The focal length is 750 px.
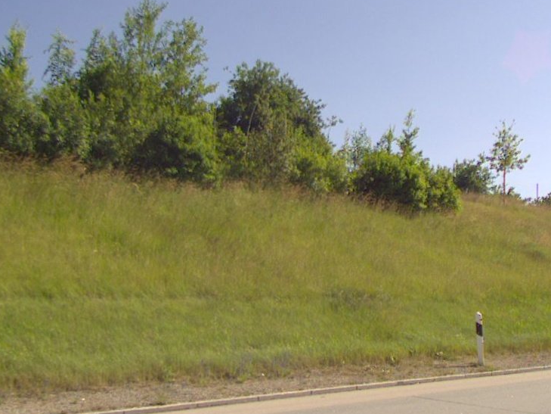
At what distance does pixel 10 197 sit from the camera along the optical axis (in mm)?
16639

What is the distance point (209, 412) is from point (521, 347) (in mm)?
10924

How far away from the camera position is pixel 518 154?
42056 millimetres

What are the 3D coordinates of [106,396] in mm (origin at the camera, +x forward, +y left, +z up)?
(10560, 2408, -2598)

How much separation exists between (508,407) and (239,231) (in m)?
11.1

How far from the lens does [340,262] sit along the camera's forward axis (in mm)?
19655

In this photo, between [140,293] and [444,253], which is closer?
[140,293]

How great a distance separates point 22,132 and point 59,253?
5764 mm

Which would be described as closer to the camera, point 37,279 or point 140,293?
point 37,279

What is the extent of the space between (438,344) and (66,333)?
8.23m

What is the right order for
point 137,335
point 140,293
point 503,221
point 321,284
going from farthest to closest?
point 503,221
point 321,284
point 140,293
point 137,335

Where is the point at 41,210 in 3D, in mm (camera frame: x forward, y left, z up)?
(16819, 5200, -102)

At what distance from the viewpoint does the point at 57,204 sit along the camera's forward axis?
17576 millimetres

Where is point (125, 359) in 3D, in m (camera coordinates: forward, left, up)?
(11.66, 2.35, -2.31)

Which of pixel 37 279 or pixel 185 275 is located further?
pixel 185 275

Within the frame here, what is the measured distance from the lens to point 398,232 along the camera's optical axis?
24847 mm

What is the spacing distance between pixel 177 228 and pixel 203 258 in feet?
5.29

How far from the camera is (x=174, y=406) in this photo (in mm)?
10193

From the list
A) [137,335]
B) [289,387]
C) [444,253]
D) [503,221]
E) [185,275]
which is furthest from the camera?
[503,221]

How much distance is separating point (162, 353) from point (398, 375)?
445 centimetres

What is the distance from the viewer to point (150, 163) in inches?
862

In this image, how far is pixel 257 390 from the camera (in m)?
11.6

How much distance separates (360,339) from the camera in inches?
595
